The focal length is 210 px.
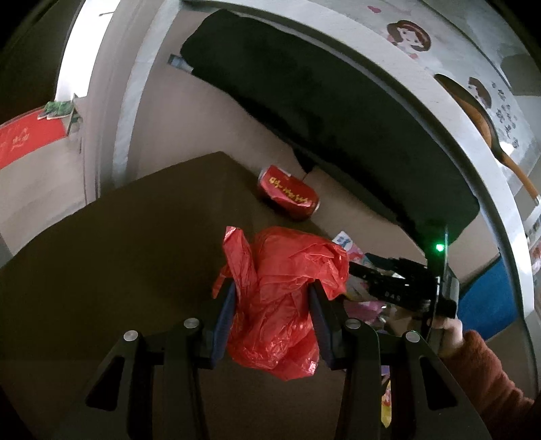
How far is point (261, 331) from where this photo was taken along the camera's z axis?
0.332 ft

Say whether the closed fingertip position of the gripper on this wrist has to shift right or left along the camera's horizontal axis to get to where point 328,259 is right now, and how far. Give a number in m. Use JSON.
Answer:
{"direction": "right", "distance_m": 0.038}

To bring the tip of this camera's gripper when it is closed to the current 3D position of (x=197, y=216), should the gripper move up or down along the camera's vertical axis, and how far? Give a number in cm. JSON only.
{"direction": "up", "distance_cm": 4.9}

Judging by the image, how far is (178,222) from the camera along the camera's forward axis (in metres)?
0.222

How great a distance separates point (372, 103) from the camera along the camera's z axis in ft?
0.805

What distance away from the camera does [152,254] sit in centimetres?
18.0

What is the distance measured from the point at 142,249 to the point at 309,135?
280 millimetres

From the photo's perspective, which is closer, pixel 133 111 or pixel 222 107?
pixel 222 107

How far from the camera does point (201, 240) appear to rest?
0.226 m

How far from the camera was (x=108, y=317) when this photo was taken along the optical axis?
0.388 feet

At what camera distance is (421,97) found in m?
0.203

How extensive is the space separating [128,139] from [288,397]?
0.709 metres

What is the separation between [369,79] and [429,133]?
5.21 inches

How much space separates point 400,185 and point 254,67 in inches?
12.22

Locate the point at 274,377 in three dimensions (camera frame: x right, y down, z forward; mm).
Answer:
(3, 141, 161)

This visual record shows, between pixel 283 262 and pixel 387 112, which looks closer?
pixel 283 262

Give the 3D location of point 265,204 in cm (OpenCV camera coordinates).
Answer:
(-0.9, -3.9, 34.1)

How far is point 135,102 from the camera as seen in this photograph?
40.3 centimetres

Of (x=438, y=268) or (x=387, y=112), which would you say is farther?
(x=387, y=112)

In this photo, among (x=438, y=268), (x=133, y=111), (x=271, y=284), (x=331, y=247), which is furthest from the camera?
(x=133, y=111)

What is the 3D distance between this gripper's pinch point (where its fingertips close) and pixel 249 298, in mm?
24

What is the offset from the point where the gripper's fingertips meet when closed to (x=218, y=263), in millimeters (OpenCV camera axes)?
(-56, 3, 89)

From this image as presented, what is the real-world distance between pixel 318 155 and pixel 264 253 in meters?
0.247

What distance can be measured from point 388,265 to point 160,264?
305 millimetres

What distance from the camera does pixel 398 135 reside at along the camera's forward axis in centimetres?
25.2

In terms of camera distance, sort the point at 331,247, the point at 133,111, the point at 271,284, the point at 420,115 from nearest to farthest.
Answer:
the point at 271,284, the point at 331,247, the point at 420,115, the point at 133,111

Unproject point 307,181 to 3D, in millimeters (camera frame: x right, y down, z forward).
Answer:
(67, -87, 369)
